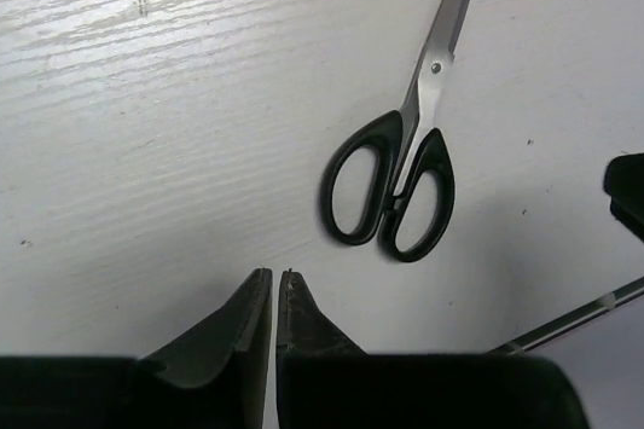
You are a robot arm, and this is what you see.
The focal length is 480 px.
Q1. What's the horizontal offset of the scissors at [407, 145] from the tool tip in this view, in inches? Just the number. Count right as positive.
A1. 2.2

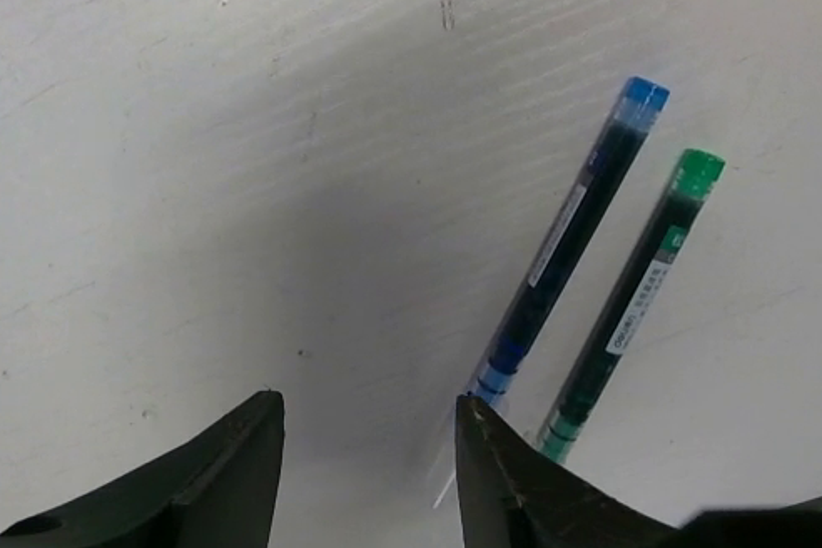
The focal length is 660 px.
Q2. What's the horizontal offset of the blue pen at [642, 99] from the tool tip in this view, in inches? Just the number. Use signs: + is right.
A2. 2.6

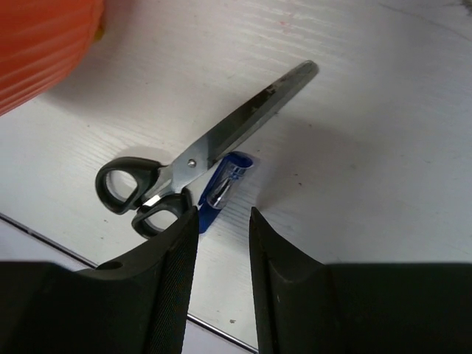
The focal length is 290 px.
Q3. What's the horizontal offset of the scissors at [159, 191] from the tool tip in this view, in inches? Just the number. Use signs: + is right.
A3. -1.5

